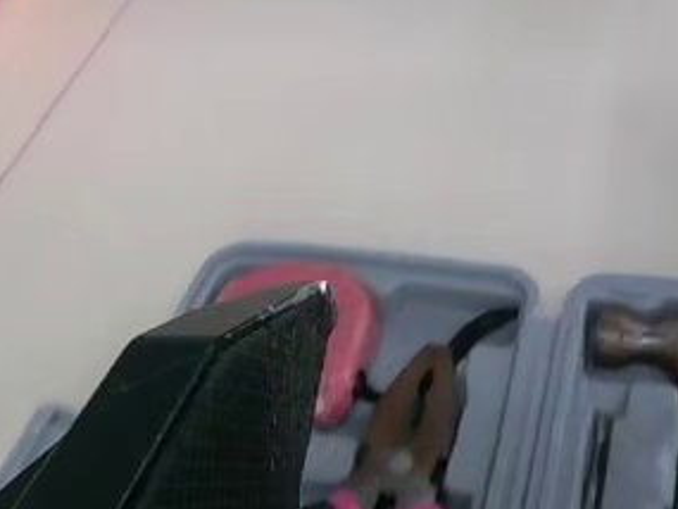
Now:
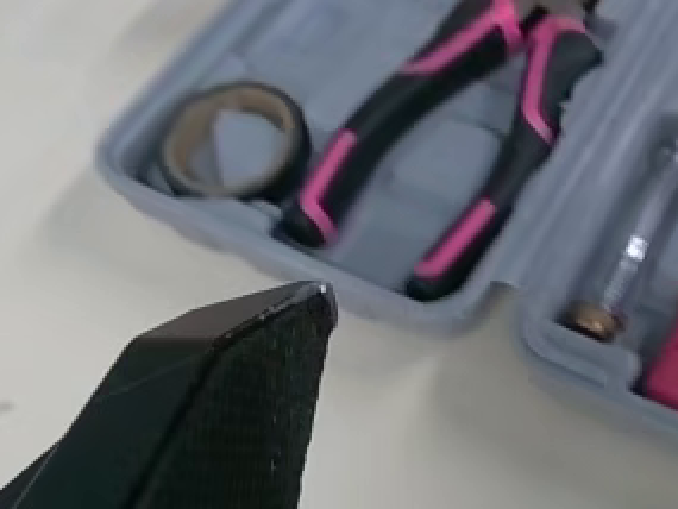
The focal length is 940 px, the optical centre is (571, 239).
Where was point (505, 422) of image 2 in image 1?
out of view
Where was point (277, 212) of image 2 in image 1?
out of view
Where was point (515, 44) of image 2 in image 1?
out of view
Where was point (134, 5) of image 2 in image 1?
out of view
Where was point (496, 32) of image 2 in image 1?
out of view
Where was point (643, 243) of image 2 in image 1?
out of view
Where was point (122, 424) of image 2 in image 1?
on the gripper
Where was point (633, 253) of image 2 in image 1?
out of view
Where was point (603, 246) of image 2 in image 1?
out of view
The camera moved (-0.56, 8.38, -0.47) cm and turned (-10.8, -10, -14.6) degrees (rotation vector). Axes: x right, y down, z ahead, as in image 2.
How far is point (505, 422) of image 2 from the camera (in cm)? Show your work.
Same point in image 1: out of view, so can't triangulate
Depth ≈ 23.2 cm
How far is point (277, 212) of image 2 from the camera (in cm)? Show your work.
Same point in image 1: out of view, so can't triangulate
Depth ≈ 25.5 cm
